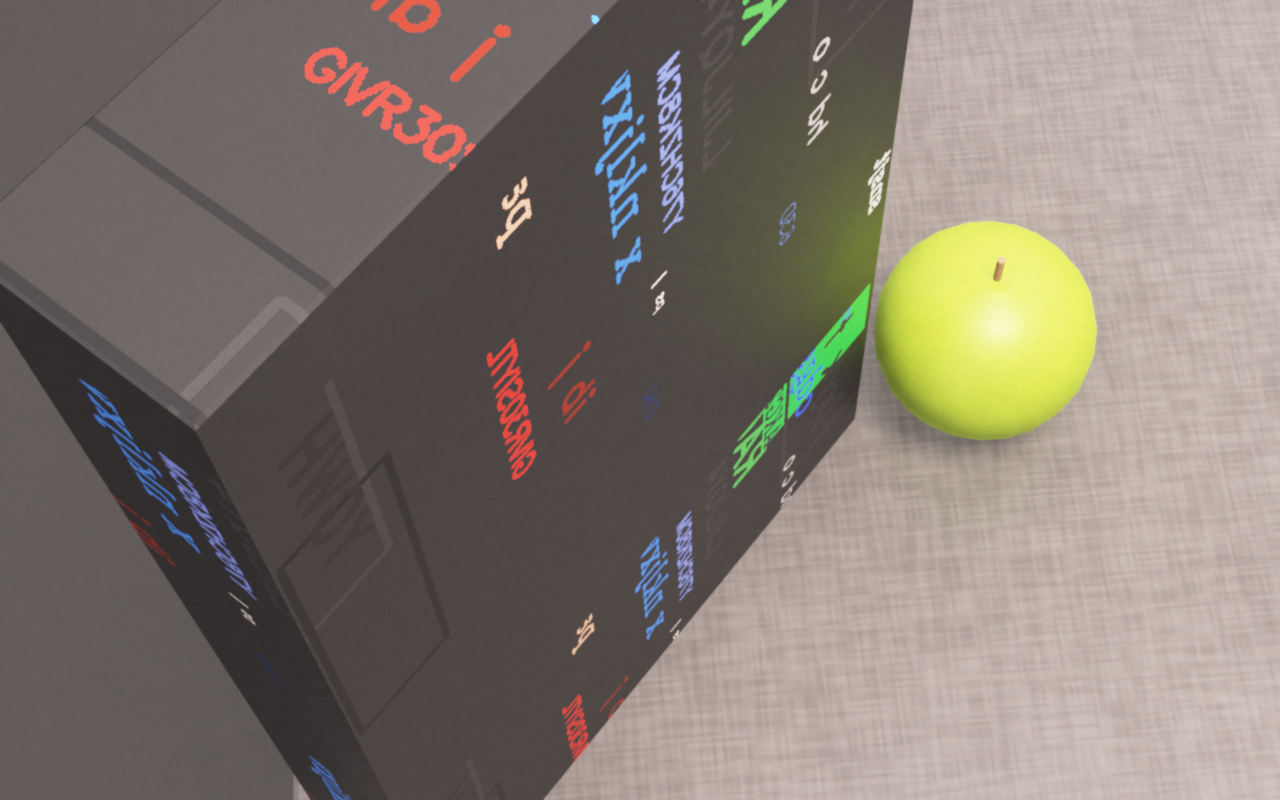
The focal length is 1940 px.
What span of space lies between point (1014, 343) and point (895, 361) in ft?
0.121

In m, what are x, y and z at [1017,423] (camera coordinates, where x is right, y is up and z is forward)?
(0.111, -0.007, 0.571)

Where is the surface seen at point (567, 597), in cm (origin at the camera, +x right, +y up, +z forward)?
(-1.7, -4.7, 46.5)

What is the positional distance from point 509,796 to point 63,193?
27.2 centimetres

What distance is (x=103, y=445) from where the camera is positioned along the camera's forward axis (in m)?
0.336

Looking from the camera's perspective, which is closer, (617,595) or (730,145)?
(730,145)

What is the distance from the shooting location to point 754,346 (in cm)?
47.6

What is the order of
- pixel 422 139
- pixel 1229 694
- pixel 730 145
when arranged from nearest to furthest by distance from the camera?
pixel 422 139 < pixel 730 145 < pixel 1229 694

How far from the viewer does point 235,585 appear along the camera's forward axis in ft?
1.165

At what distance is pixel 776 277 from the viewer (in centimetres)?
46.0

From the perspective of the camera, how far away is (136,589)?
134.7 cm

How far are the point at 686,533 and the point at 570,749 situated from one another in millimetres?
76

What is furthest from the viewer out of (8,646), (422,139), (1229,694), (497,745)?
(8,646)

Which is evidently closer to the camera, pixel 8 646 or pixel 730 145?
pixel 730 145

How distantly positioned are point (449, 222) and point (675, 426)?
0.164 metres

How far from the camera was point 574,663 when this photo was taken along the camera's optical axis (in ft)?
1.648

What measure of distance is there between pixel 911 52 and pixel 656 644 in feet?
0.787

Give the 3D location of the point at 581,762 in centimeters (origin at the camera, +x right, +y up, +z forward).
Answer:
(-1.7, -10.5, 56.0)

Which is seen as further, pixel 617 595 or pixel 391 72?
pixel 617 595

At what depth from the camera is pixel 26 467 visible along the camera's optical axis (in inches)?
54.89

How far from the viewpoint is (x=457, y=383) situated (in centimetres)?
34.2

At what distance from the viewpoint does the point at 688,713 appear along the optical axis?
56.6 cm

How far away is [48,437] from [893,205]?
3.022 ft
